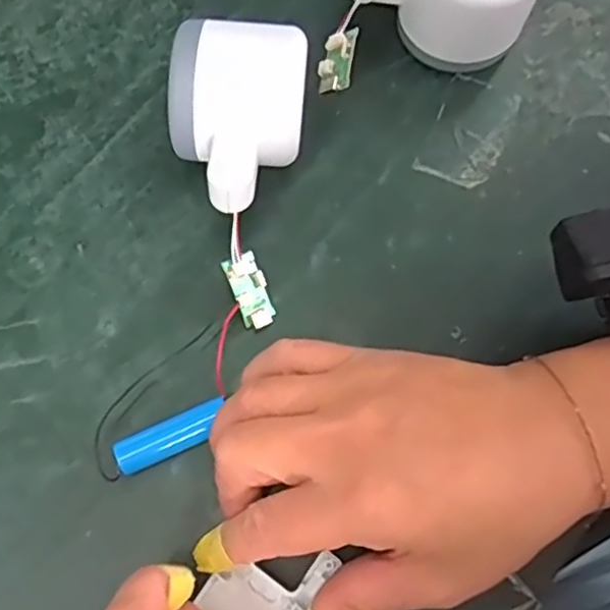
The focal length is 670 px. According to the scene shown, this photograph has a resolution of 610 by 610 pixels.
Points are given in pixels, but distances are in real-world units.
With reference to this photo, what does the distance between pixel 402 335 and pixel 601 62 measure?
169 mm

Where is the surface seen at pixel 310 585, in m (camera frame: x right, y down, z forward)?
(0.002, 0.108, 0.262)

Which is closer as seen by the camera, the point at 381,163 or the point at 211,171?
the point at 211,171

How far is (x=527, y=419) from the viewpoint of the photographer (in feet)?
0.751

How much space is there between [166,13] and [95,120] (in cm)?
6.9

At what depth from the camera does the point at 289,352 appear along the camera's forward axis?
0.844ft

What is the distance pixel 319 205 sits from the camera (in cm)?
31.3

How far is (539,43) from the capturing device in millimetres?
336

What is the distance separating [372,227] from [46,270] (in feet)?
0.495

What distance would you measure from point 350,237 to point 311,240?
18 mm

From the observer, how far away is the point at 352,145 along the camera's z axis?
32.0 cm

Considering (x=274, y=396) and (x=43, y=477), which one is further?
(x=43, y=477)

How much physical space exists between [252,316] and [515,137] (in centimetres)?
15.0

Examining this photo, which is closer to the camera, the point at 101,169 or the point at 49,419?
the point at 49,419

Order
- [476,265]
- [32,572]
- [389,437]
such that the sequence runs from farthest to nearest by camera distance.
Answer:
[476,265] → [32,572] → [389,437]

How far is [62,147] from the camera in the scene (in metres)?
0.315

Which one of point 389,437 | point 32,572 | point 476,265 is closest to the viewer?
point 389,437

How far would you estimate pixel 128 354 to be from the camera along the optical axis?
0.291 m

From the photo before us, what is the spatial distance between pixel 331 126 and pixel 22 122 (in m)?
0.151

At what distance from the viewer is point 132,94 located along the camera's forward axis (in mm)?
323

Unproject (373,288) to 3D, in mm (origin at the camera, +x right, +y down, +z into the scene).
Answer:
(30, -7, 300)

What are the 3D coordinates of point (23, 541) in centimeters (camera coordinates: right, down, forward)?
(-11.4, 9.6, 26.6)

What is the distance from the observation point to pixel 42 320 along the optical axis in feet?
0.963
